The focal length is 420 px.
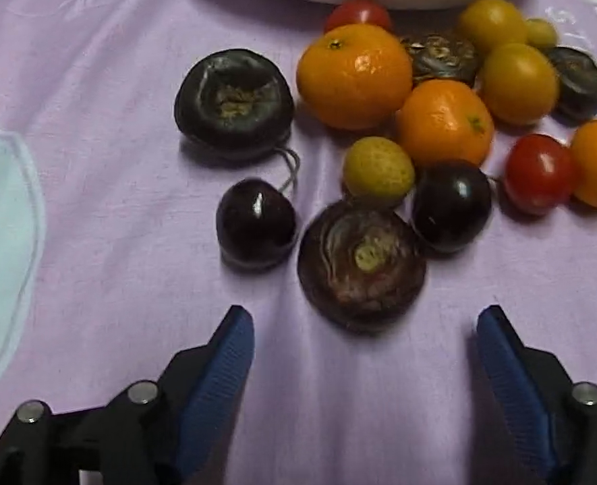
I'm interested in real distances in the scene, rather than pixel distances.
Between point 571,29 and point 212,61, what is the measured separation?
22.4cm

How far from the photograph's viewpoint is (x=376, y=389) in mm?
118

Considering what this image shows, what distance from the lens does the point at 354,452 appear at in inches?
4.32

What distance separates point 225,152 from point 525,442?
0.130 metres

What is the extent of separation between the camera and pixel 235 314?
4.42 inches

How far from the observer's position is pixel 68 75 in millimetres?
178

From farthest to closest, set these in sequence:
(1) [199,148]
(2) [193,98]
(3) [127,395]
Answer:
1. (1) [199,148]
2. (2) [193,98]
3. (3) [127,395]

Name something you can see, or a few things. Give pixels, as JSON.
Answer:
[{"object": "brown water chestnut", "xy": [362, 276]}]

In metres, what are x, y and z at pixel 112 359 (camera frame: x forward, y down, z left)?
(0.125, 0.040, 0.063)

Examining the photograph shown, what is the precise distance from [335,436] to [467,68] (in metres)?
0.152

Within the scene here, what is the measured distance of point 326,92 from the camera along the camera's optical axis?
0.140 meters

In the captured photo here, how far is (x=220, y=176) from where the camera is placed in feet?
0.513

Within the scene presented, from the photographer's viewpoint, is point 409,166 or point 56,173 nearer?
point 409,166

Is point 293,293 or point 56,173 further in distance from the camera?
point 56,173

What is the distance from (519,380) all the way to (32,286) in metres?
0.163

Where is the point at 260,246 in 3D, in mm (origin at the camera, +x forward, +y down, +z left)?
(123, 1, 11)

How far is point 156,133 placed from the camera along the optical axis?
0.165 m

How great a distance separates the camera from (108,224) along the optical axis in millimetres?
148
